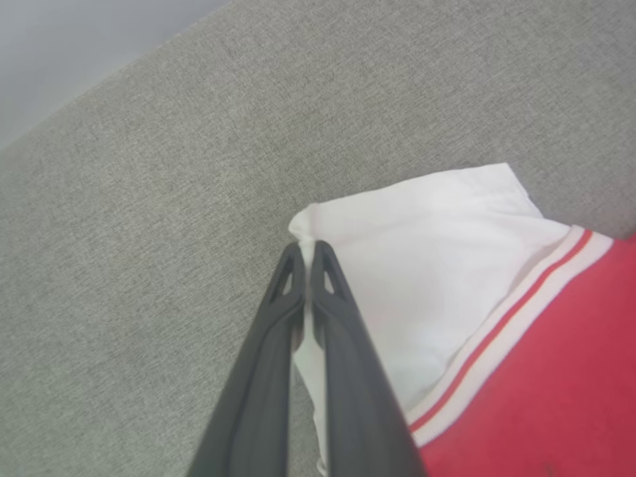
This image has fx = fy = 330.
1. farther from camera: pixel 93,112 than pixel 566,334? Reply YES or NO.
YES
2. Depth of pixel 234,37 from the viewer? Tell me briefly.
Around 182 millimetres.
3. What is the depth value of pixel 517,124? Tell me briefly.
Around 165 millimetres.
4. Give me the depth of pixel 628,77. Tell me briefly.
About 166 millimetres.
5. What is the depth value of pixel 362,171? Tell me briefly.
Its depth is about 165 millimetres.
